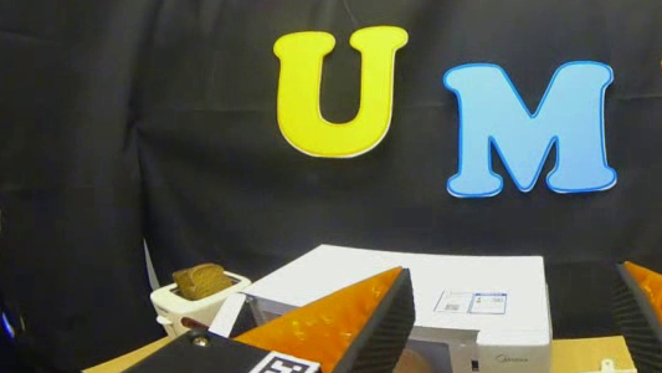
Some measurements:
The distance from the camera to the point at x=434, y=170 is 0.799 metres.
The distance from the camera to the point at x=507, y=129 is 0.730 metres.
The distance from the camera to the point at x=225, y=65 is 0.951 metres.
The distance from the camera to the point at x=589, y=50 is 0.631 metres.
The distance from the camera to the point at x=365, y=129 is 0.833 metres.
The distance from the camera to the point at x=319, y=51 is 0.854 metres.
